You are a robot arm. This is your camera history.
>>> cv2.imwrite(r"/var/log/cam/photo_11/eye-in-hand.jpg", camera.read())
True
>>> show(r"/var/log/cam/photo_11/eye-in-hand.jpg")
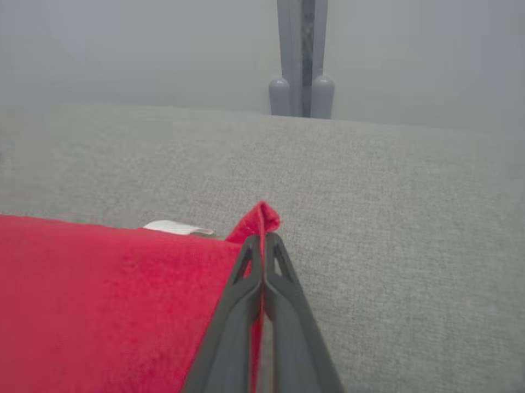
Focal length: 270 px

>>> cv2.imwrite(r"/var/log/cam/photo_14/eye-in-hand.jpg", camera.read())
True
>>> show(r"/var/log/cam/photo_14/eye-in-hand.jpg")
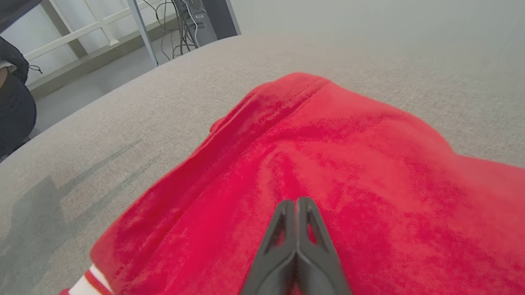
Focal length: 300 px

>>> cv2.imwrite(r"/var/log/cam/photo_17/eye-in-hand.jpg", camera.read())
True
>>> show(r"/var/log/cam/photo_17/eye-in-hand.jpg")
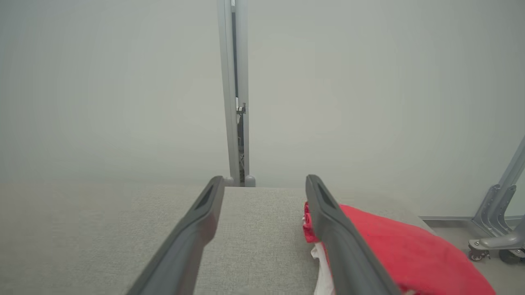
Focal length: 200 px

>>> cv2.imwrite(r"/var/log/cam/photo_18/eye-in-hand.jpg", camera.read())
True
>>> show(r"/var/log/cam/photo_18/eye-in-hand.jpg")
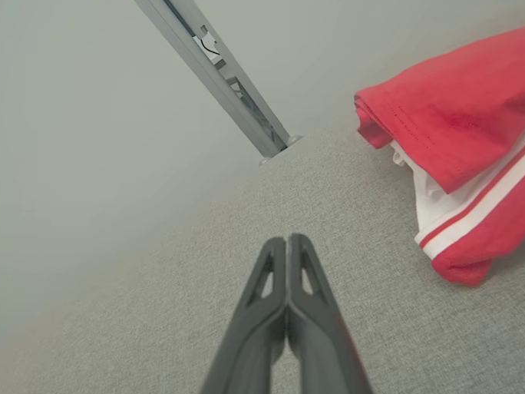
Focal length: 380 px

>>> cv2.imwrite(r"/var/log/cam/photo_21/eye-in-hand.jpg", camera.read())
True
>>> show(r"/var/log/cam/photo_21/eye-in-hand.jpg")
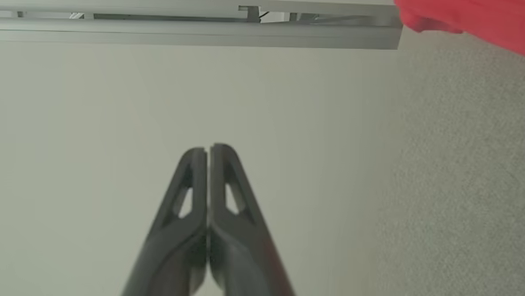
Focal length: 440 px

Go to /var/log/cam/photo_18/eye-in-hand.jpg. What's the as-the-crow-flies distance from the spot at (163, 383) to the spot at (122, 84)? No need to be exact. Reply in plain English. They're about 0.58 metres apart.
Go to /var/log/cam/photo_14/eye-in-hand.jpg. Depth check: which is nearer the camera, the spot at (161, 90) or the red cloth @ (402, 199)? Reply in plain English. Pretty sure it's the red cloth @ (402, 199).
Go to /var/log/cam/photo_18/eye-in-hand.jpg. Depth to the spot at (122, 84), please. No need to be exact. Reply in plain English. Roughly 0.72 metres from the viewpoint.
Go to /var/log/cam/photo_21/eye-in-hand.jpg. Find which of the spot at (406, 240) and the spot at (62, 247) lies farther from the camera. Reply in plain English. The spot at (62, 247) lies farther out.
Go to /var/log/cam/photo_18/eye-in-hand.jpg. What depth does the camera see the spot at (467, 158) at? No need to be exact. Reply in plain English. The camera is 0.19 metres from the spot at (467, 158).
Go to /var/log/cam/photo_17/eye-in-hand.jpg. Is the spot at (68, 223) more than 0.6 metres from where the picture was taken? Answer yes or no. No
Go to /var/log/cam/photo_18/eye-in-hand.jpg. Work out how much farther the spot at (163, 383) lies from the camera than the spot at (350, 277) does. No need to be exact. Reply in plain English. Roughly 0.05 metres.
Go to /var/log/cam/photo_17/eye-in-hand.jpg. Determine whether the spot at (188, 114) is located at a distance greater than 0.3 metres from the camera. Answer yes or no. Yes
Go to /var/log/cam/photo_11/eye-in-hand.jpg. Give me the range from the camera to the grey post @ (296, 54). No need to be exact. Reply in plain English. 0.46 metres from the camera.
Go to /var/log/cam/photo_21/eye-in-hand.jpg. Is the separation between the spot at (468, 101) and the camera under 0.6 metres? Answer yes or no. Yes
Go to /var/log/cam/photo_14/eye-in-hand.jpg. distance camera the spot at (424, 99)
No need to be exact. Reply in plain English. It's roughly 0.22 metres from the lens.
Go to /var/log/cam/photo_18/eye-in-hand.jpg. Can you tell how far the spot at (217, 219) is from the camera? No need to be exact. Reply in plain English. Close to 0.44 metres.
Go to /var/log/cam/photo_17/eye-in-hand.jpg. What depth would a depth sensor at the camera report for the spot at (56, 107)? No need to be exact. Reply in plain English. I'd estimate 0.65 metres.
